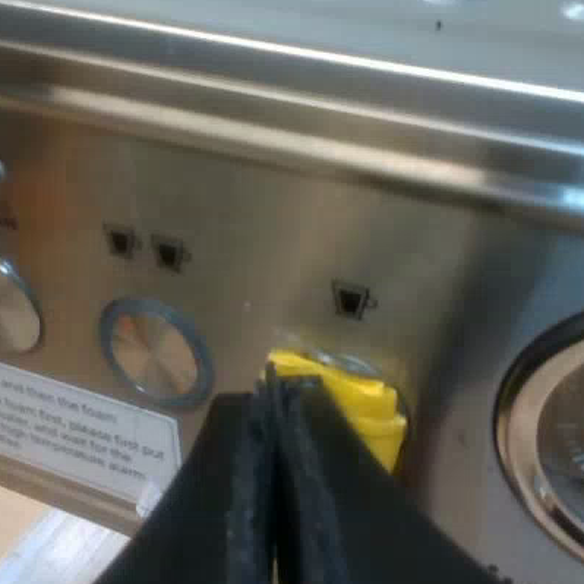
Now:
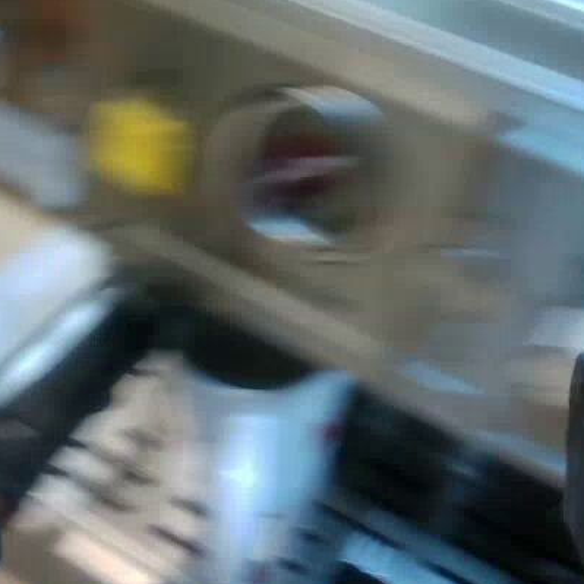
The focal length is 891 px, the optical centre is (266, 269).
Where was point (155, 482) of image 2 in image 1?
out of view
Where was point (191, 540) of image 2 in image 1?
out of view
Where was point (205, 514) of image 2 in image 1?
out of view
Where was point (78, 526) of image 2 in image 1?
out of view
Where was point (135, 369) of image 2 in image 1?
out of view
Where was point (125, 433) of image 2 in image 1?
out of view
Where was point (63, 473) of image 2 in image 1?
out of view
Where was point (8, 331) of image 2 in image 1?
out of view
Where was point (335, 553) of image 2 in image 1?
out of view
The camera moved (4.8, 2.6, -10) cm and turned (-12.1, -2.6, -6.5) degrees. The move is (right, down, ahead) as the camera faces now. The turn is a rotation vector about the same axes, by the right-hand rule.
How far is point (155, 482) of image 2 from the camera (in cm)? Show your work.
In image 1: out of view, so can't triangulate
Depth by eye: about 40.2 cm
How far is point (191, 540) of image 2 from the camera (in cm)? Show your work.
In image 1: out of view, so can't triangulate
Depth by eye: about 38.6 cm
